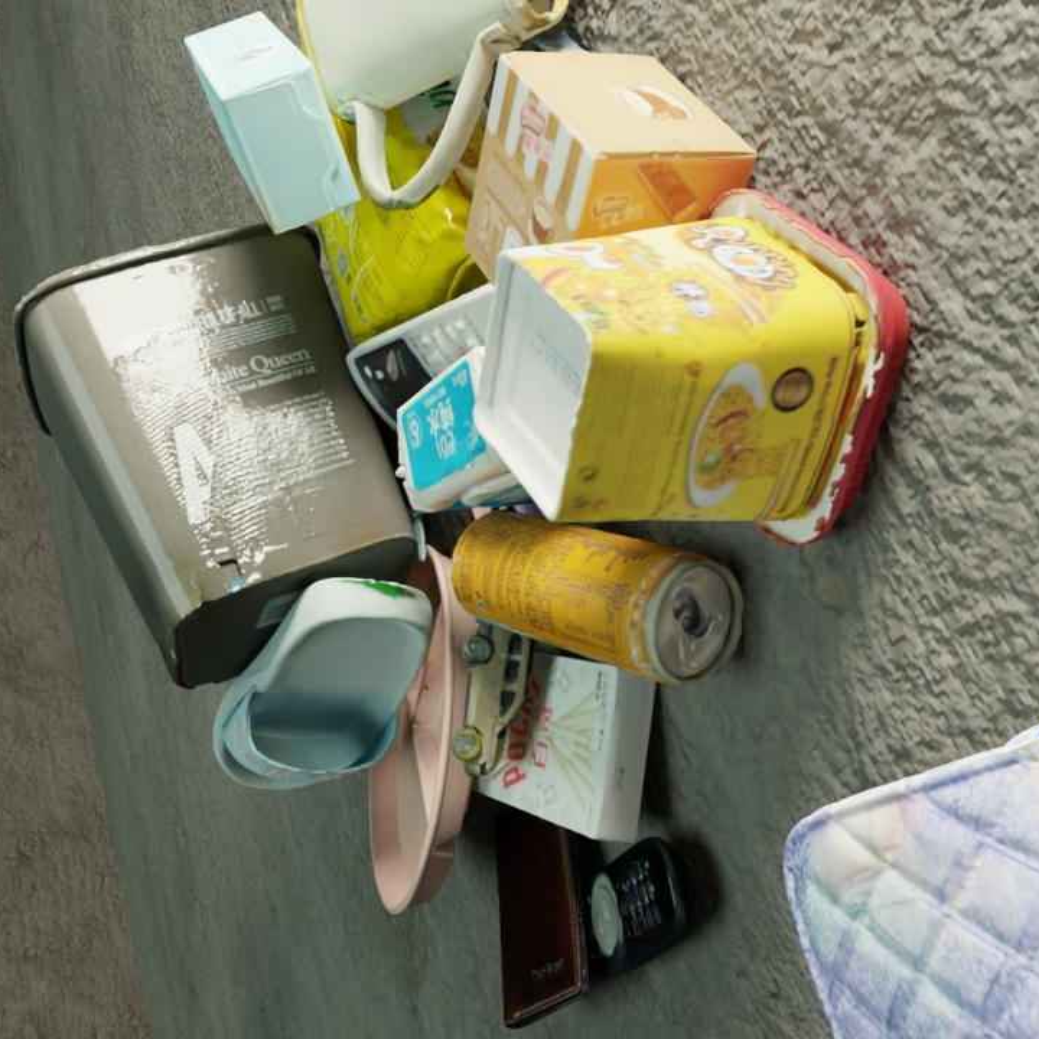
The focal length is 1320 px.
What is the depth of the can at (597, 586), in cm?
61.2
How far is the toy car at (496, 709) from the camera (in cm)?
69.7
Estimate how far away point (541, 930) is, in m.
0.730
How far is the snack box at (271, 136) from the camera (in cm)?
72.7
